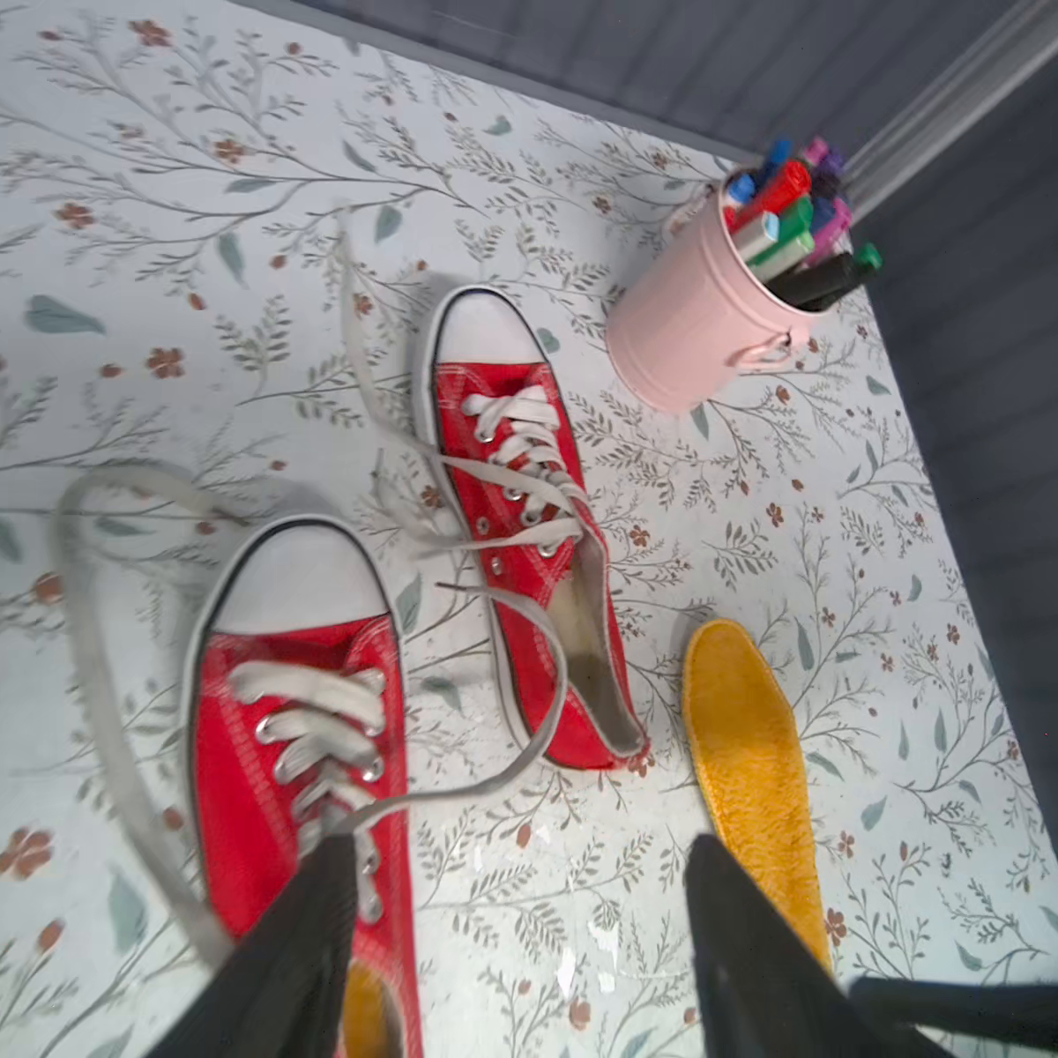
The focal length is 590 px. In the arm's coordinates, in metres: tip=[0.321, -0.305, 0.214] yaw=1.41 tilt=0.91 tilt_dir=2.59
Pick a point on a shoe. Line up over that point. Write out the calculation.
Shoe: at (295, 670)
Going straight down, the gripper lands at: (337, 807)
Gap right in the picture ≈ -0.020 m
Gap up in the picture ≈ 0.045 m
Picture right, in the arm's axes = (cos(yaw), sin(yaw)) = (cos(1.41), sin(1.41)) = (0.160, 0.987)
Picture up, in the arm's axes = (-sin(yaw), cos(yaw)) = (-0.987, 0.160)
Move = gap right × picture right + gap up × picture up = -0.020 × (0.160, 0.987) + 0.045 × (-0.987, 0.160) = (-0.048, -0.013) m
Goal = tip + move = (0.321, -0.305) + (-0.048, -0.013) = (0.273, -0.318) m
Distance to move = √((-0.048)² + (-0.013)²) = 0.050 m
Lined up before the move (within 0.02 m)? 0.050 ≥ 0.02, so no
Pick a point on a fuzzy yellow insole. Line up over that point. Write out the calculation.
Fuzzy yellow insole: at (741, 729)
Going straight down, the gripper lands at: (337, 807)
Gap right in the picture ≈ 0.241 m
Gap up in the picture ≈ 0.032 m
Picture right, in the arm's axes = (cos(yaw), sin(yaw)) = (cos(1.41), sin(1.41)) = (0.160, 0.987)
Picture up, in the arm's axes = (-sin(yaw), cos(yaw)) = (-0.987, 0.160)
Move = gap right × picture right + gap up × picture up = 0.241 × (0.160, 0.987) + 0.032 × (-0.987, 0.160) = (0.007, 0.243) m
Goal = tip + move = (0.321, -0.305) + (0.007, 0.243) = (0.328, -0.062) m
Distance to move = √(0.007² + 0.243²) = 0.243 m
Lined up before the move (within 0.02 m)? 0.243 ≥ 0.02, so no
